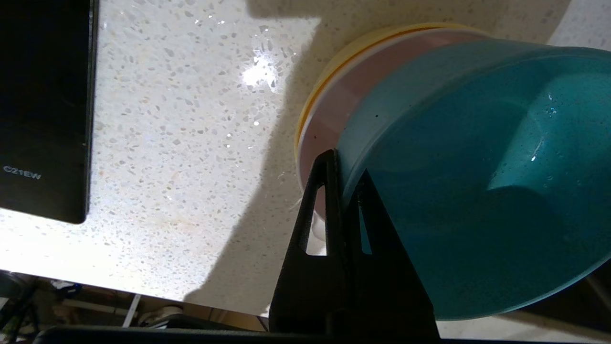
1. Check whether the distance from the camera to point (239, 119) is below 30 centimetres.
yes
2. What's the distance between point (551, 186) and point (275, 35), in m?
0.16 metres
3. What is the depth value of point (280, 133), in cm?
21 centimetres
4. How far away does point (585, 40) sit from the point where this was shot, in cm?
19 centimetres
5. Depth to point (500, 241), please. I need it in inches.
6 inches
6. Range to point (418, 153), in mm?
163 millimetres
